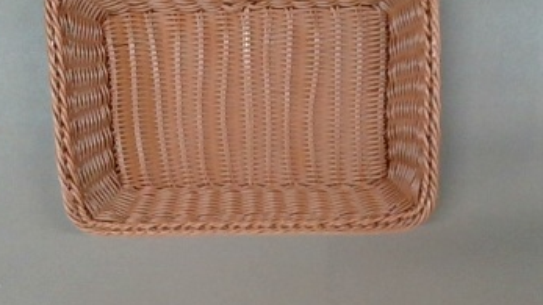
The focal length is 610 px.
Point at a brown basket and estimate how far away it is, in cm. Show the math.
Position in the image: (240, 94)
Endpoints: (53, 97), (438, 92)
Apparent size = √((438 - 53)² + (97 - 92)²) = 385 px
Physical size ≈ 34.4 cm
Depth = focal length · physical size / apparent size = 610 · 34.4 / 385 = 54.5 cm
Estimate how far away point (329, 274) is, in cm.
63.3
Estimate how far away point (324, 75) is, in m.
0.59
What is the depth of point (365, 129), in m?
0.60
